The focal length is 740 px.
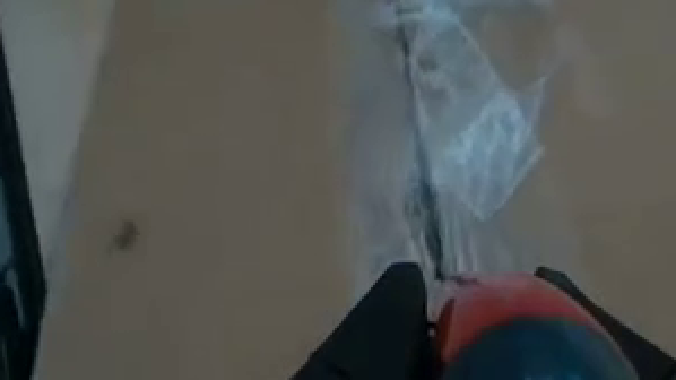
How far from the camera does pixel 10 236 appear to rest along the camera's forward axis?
569mm

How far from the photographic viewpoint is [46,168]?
0.585 meters

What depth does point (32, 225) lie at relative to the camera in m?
0.569

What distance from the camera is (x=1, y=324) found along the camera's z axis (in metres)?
0.504

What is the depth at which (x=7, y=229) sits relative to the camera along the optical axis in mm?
576

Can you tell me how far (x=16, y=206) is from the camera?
1.896 feet

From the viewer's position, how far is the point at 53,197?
57.3 centimetres

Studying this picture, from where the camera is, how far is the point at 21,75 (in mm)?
629
